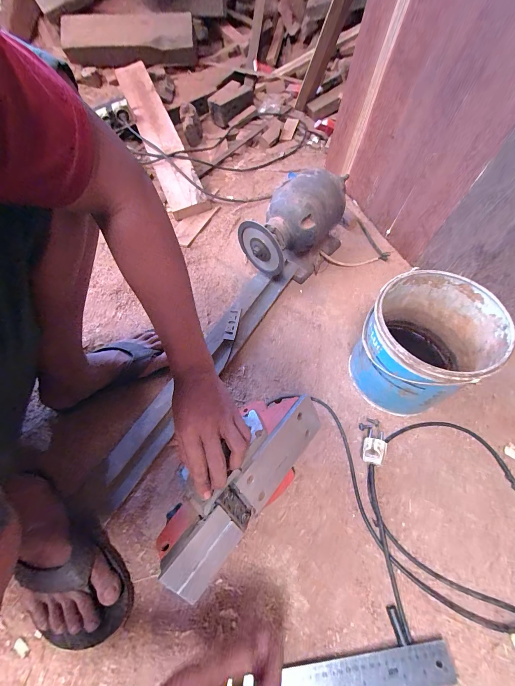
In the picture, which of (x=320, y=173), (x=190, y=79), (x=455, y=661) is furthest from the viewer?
(x=190, y=79)

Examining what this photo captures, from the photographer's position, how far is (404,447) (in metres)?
0.500

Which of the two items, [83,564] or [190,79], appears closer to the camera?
[83,564]

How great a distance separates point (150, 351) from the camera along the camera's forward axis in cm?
56.0

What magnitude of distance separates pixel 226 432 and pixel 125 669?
35.7cm

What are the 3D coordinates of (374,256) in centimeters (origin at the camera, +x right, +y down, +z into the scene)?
(29.8, -22.1, 73.3)

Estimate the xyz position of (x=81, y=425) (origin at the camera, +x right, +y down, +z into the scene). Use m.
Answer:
(-0.336, 0.158, 0.553)

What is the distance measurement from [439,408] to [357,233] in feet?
1.626

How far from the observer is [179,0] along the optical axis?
1109 mm

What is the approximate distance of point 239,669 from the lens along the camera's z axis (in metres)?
0.275

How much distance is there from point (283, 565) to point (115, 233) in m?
0.497

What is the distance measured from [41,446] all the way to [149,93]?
1219 millimetres

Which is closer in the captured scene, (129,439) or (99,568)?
(99,568)

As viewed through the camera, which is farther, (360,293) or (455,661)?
(360,293)

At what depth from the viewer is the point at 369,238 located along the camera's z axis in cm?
77.6

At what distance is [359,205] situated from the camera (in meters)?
0.837

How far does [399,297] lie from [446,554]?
0.402 meters

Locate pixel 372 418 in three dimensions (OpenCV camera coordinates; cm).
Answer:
(21.0, 13.7, 52.3)

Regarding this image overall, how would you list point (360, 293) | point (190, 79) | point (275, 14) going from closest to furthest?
point (360, 293), point (190, 79), point (275, 14)

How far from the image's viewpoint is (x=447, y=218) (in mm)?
596

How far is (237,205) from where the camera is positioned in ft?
2.839

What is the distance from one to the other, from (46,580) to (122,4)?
6.158 ft

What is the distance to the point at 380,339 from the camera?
407mm
